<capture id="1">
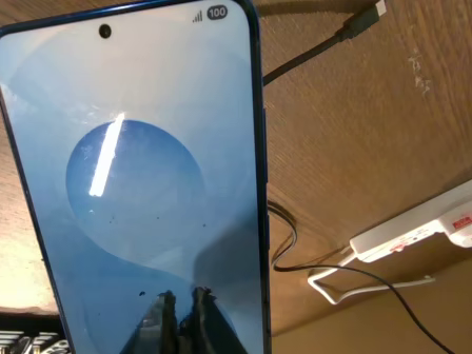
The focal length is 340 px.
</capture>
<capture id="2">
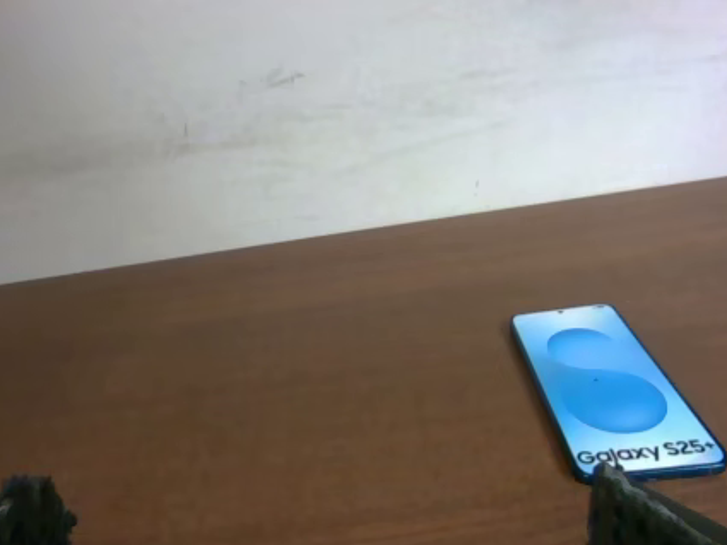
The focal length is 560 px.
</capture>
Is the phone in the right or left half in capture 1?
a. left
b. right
a.
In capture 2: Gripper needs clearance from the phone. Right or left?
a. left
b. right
a.
